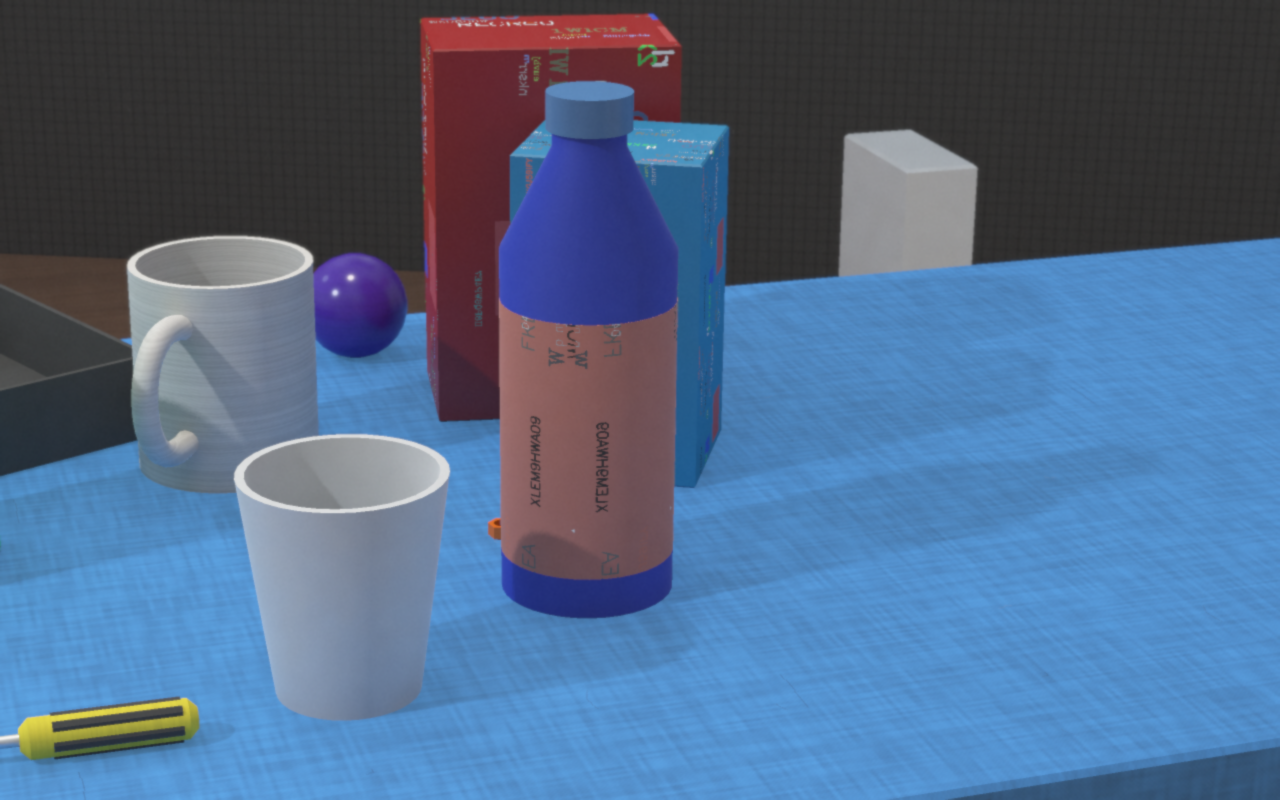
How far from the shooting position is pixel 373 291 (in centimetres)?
110.0

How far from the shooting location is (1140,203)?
432.5 cm

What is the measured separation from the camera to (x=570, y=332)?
82.7 centimetres

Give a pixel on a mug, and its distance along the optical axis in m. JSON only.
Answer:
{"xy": [220, 356], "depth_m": 0.949}

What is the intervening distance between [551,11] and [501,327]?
11.588 feet

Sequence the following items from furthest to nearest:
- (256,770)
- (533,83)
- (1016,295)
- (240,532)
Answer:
(1016,295), (533,83), (240,532), (256,770)

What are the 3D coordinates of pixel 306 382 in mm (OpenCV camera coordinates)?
(-133, -7, 978)

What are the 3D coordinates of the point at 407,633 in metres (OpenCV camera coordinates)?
(-0.075, 0.075, 0.784)

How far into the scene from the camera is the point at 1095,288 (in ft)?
4.08

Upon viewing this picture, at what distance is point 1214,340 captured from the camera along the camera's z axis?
1.17 m

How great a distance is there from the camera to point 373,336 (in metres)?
1.10

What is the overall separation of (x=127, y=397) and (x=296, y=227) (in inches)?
138.94

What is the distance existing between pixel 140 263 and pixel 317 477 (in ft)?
0.68

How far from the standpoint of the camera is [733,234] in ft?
14.51

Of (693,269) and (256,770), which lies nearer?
(256,770)

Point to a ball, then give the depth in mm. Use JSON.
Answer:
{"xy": [357, 305], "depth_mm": 1097}

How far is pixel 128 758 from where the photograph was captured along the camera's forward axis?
762mm

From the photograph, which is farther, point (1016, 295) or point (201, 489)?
point (1016, 295)

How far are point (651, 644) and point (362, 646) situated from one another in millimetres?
114
